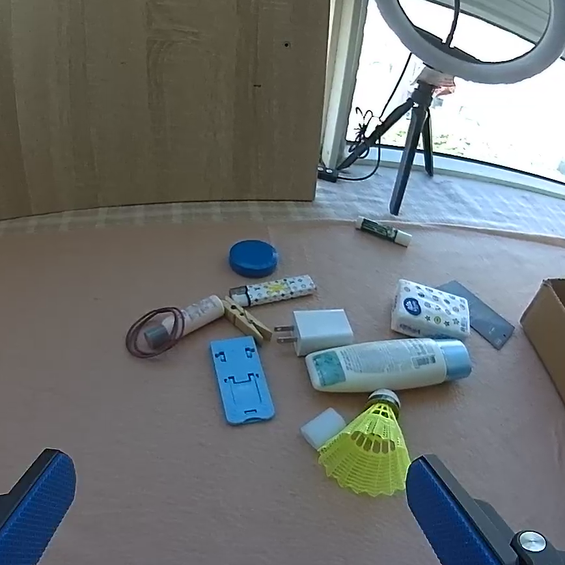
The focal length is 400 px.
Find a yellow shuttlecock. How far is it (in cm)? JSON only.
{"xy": [370, 445], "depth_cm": 24.3}
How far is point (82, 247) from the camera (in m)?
0.426
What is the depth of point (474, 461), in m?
0.273
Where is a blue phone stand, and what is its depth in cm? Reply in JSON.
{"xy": [241, 381], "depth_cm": 31.1}
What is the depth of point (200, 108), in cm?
41.9
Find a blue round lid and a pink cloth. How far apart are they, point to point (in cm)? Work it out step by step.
Blue round lid: pixel (254, 258), depth ≈ 40.1 cm
Pink cloth: pixel (142, 543), depth ≈ 23.0 cm
Gap across the image ≈ 22.7 cm
Depth gap = 40.1 - 23.0 = 17.1 cm
Total distance = √(gap across the image² + depth gap²) = √(22.7² + 17.1²) = 28.4 cm
